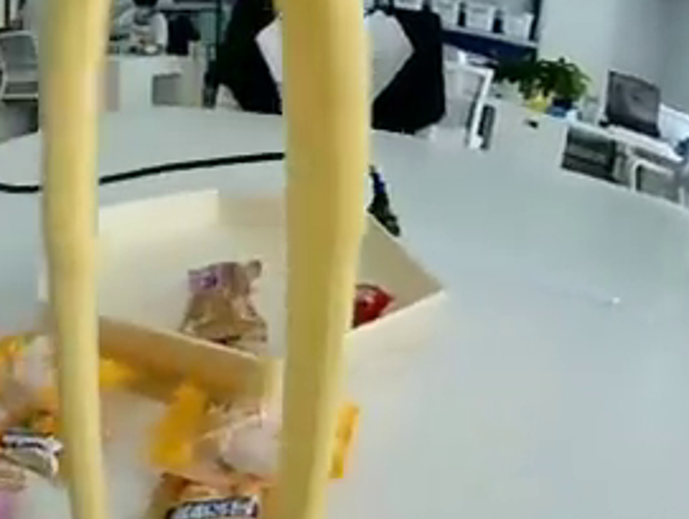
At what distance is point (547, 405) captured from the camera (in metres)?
0.245

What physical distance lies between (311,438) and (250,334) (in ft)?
0.554

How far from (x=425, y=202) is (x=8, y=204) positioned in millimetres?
401

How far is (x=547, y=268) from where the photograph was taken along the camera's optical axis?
424mm

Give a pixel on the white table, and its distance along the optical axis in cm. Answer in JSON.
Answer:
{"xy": [608, 469], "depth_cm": 20.6}

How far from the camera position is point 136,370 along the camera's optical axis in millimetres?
198

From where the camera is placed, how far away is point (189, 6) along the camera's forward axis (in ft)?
11.252

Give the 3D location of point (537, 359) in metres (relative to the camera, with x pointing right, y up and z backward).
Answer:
(0.111, -0.052, -0.283)

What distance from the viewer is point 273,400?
0.610 feet

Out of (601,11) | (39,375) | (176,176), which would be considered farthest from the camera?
(601,11)

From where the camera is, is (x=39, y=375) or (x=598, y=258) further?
(x=598, y=258)

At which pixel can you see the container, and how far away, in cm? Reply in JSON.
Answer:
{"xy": [161, 253], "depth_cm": 32.4}

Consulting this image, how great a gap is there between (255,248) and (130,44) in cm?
426.9

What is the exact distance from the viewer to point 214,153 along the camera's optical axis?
2.095ft

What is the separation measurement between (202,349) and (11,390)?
0.261ft

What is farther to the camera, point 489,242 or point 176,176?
point 176,176

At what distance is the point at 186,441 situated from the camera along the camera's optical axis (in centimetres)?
16.5

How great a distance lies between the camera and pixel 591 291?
0.396 m

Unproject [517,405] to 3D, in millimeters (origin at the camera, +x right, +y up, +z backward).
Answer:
(85, -66, -240)
